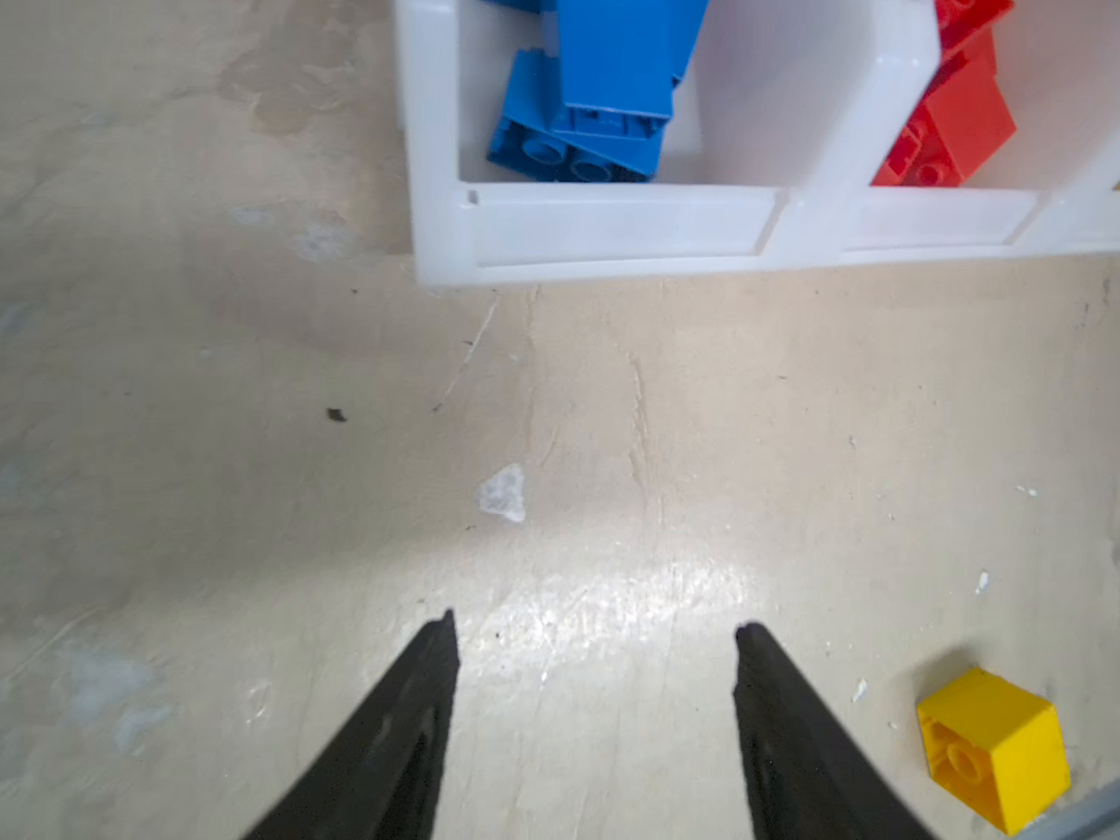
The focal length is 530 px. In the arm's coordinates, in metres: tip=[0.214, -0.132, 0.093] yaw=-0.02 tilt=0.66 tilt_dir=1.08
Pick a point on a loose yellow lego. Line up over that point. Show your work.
Loose yellow lego: pixel (992, 747)
Going straight down, the gripper lands at: (512, 553)
Offset right in the picture ≈ 0.173 m
Offset up in the picture ≈ -0.073 m
Picture right, in the arm's axes = (cos(yaw), sin(yaw)) = (cos(-0.02), sin(-0.02)) = (1.000, -0.020)
Picture up, in the arm's axes = (-sin(yaw), cos(yaw)) = (0.020, 1.000)
Move = offset right · picture right + offset up · picture up = 0.173 · (1.000, -0.020) + (-0.073) · (0.020, 1.000) = (0.172, -0.076) m
Target = tip + move = (0.214, -0.132) + (0.172, -0.076) = (0.386, -0.208) m
Distance to move = √(0.172² + (-0.076)²) = 0.188 m
Lined up already (within 0.02 m)? 0.188 ≥ 0.02, so no
